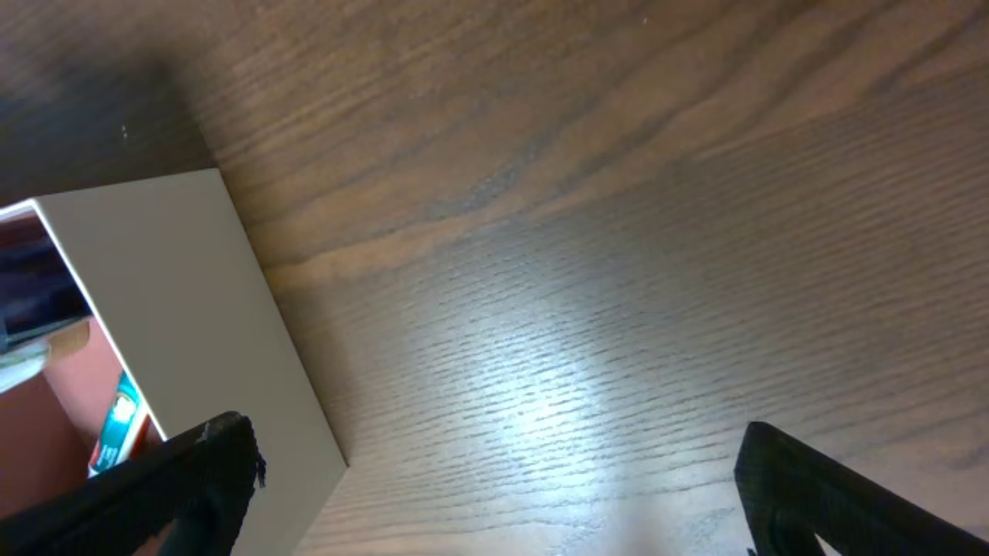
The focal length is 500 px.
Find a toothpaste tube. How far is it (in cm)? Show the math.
Position in the image: (125, 427)
Endpoints: (105, 423), (142, 437)
Size in pixels = √((142 − 105)² + (437 − 423)²) = 40 px
Real size ≈ 2.3 cm
Distance = focal length × real size / size in pixels = 500 × 2.3 / 40 = 28.8 cm
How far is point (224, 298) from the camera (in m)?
0.241
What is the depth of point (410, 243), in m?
0.250
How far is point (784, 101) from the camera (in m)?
0.201
